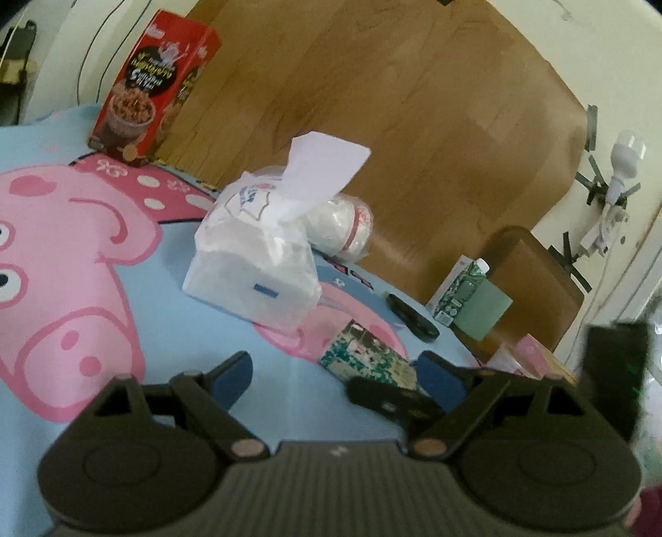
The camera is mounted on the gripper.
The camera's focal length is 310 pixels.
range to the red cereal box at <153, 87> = 9.8in
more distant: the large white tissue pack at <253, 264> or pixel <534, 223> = pixel <534, 223>
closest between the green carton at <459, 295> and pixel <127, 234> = pixel <127, 234>
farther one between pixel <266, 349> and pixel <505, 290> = pixel <505, 290>
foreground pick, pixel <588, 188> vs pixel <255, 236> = pixel <255, 236>
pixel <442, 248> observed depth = 21.3in
